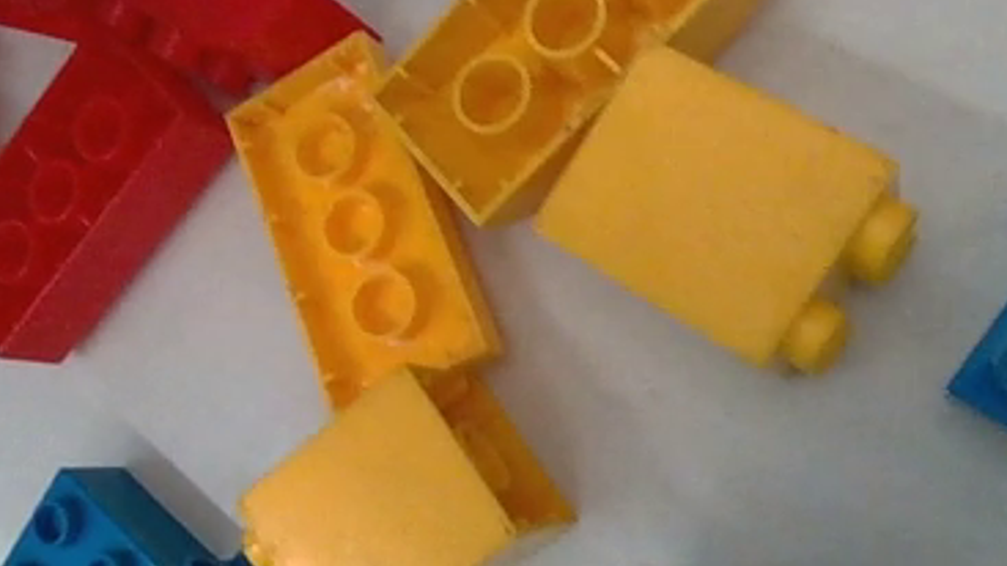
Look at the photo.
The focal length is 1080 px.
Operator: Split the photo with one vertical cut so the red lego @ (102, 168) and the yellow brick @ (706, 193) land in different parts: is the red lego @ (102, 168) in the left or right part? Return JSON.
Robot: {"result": "left"}
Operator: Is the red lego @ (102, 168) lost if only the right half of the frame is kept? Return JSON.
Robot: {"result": "yes"}
